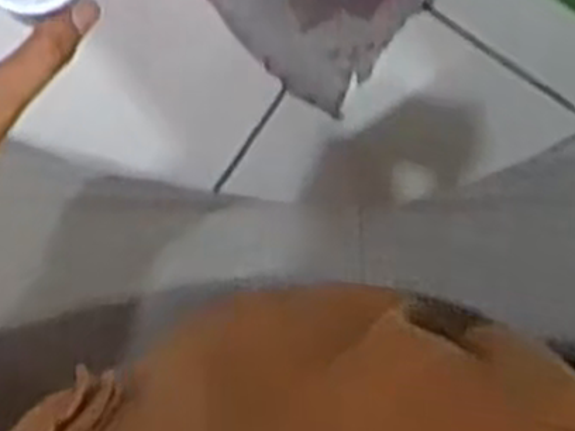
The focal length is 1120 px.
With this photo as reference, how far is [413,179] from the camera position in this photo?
0.979m

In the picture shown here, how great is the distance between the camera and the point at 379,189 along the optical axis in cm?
97.7

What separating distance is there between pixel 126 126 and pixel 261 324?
17.69 inches

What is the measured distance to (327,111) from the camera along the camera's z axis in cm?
96.8

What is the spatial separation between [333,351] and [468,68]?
52.3 centimetres

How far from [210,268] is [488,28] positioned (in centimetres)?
59.9

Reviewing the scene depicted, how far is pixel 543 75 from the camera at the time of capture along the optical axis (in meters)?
1.148

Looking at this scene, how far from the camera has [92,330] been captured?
671 millimetres

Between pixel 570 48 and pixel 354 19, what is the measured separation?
27.8cm

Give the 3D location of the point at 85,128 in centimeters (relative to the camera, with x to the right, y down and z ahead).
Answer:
(-17.4, -7.5, 95.7)

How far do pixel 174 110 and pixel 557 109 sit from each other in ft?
1.092

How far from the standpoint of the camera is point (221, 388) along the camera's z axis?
1.571ft

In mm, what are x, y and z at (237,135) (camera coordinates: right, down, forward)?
(-43, -69, 970)

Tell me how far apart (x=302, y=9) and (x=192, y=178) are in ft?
0.575

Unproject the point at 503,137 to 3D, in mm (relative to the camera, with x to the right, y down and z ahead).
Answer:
(188, -69, 978)

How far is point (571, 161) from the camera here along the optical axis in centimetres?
65.7

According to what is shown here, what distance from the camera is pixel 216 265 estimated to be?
2.217 ft

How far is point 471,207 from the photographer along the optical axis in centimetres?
67.2
